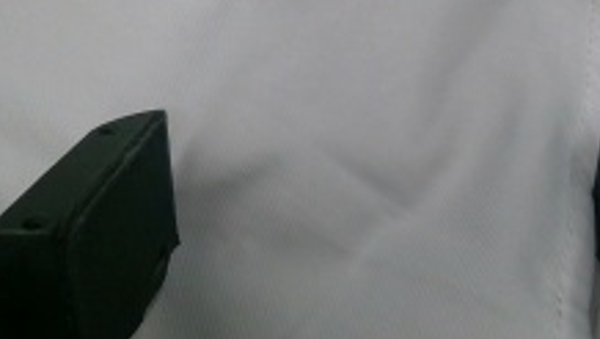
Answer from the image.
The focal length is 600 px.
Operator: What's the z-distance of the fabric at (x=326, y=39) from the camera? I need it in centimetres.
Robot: I'd say 14.5 centimetres.
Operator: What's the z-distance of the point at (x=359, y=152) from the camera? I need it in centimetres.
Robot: I'd say 12.5 centimetres.
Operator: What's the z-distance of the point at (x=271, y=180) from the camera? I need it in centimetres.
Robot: I'd say 12.3 centimetres.
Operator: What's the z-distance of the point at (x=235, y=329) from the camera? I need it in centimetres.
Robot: I'd say 10.6 centimetres.
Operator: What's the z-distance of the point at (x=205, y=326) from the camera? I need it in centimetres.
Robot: I'd say 10.7 centimetres.
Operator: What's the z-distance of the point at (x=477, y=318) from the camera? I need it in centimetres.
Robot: I'd say 10.0 centimetres.
